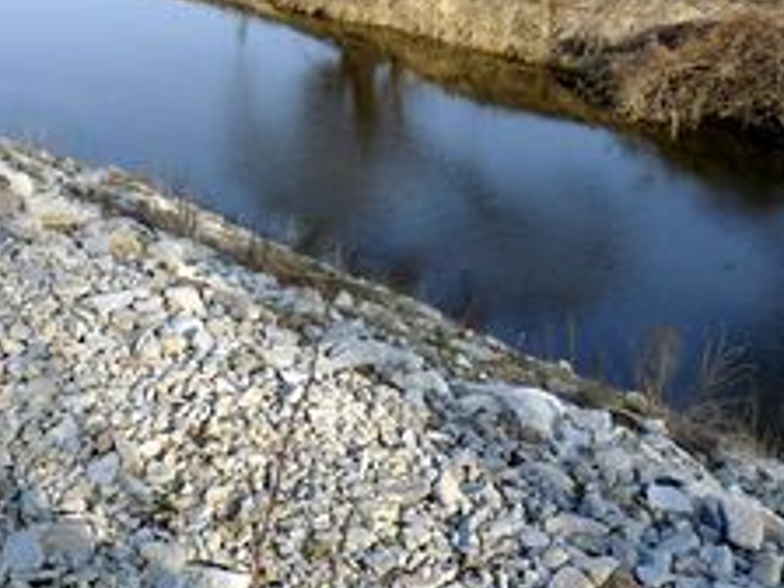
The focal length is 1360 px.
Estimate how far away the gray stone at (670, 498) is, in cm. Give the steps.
Endpoints: (645, 495), (693, 501)
True span ≈ 23.4 cm
Span in the image = √((693 - 645)² + (501 - 495)²) = 48 px
Distance from the camera = focal length × true span / span in the image = 1360 × 23.4 / 48 = 663.0 cm
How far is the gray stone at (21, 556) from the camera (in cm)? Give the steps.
Endpoints: (24, 529), (24, 578)
True span ≈ 20.1 cm
Span in the image = 578 - 529 = 49 px
Distance from the camera = focal length × true span / span in the image = 1360 × 20.1 / 49 = 557.9 cm
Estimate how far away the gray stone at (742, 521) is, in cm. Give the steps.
Endpoints: (741, 495), (741, 548)
True span ≈ 24.9 cm
Span in the image = 548 - 495 = 53 px
Distance from the camera = focal length × true span / span in the image = 1360 × 24.9 / 53 = 638.9 cm
